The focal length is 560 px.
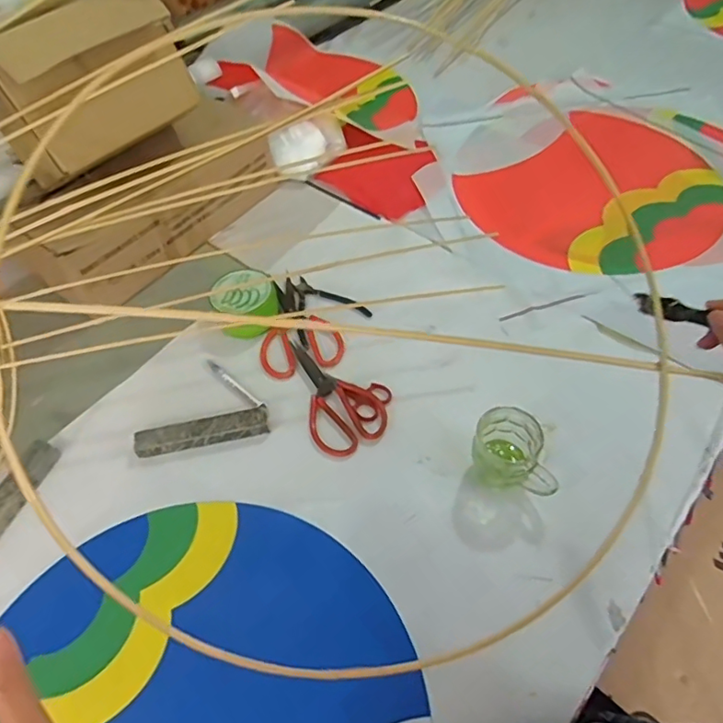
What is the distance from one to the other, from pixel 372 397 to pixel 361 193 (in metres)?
0.47

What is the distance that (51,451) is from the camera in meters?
0.75

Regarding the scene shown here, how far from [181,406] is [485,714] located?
54.0cm

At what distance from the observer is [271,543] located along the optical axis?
686 millimetres

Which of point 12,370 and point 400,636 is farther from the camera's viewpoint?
point 12,370

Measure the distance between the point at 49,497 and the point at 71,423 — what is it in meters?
0.13

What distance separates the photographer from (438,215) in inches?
41.54

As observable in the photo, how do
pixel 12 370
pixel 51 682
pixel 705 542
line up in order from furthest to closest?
pixel 705 542, pixel 12 370, pixel 51 682

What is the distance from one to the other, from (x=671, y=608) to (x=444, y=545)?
0.39 meters

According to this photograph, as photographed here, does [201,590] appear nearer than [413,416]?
Yes

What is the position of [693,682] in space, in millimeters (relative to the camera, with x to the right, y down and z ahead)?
(449, 435, 754)

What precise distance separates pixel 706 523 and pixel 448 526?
0.45 meters

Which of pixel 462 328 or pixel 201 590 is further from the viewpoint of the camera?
pixel 462 328

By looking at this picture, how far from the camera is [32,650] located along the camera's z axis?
1.952 feet

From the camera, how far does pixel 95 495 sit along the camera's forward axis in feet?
2.34

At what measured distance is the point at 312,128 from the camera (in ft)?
3.63

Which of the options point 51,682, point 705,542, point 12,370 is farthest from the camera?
point 705,542

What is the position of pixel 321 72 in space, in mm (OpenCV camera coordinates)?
(-100, -725, 1394)

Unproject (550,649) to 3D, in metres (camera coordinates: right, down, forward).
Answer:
(0.201, 0.306, 0.592)

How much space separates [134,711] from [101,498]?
0.25m

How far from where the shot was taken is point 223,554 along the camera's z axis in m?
0.68

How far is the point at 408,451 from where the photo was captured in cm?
74.6

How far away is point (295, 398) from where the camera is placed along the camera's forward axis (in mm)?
807
